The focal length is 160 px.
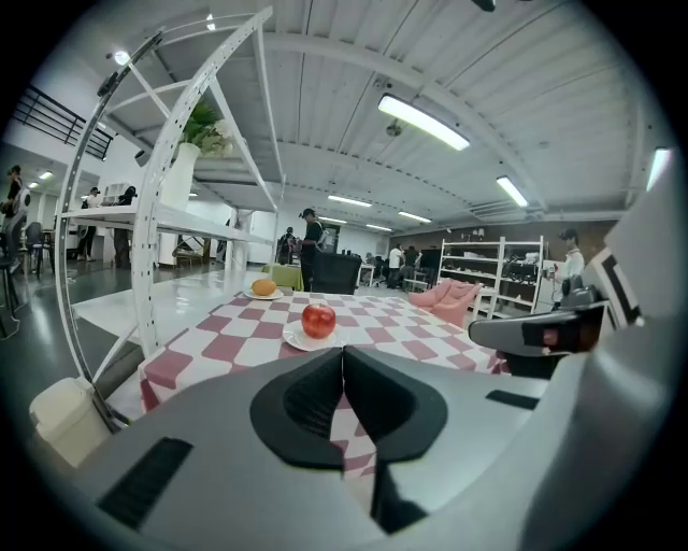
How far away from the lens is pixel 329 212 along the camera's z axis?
16.505 feet

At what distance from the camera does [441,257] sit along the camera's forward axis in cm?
478.3

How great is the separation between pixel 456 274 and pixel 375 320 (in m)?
5.293

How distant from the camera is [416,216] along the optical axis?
4840 mm

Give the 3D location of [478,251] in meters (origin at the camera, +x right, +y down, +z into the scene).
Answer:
(4.080, -0.601, 4.040)

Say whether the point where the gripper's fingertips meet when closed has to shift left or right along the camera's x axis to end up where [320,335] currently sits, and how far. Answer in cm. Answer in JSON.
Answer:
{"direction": "left", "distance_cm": 5.8}

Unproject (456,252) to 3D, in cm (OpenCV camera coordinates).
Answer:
(366.7, -61.3, 463.8)

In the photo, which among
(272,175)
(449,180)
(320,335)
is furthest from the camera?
(449,180)

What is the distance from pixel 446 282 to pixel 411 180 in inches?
94.38

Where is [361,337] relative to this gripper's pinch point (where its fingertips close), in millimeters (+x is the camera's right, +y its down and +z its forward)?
(38, 113, 278)

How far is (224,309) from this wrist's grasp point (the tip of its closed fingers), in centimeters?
47.1

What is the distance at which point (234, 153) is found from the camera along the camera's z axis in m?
0.646

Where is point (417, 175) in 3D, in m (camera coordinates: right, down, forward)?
(1.603, -2.063, 3.037)

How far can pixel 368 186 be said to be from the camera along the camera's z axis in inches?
153.55

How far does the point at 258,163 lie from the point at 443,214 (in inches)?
212.40

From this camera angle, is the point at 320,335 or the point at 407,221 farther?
the point at 407,221

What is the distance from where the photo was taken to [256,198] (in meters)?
1.357

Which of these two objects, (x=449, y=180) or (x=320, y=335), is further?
(x=449, y=180)

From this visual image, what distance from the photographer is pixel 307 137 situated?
7.322 feet

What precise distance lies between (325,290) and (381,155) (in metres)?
2.634

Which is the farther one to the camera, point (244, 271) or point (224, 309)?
point (244, 271)

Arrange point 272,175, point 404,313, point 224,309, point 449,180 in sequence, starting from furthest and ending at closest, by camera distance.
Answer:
point 449,180
point 272,175
point 404,313
point 224,309

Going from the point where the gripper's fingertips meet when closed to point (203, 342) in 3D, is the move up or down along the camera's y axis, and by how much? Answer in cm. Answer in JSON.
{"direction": "down", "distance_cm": 8.4}

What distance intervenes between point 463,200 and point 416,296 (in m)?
3.582

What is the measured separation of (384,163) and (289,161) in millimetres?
1969

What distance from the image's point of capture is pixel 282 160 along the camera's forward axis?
9.629 ft

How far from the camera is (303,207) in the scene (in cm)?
484.8
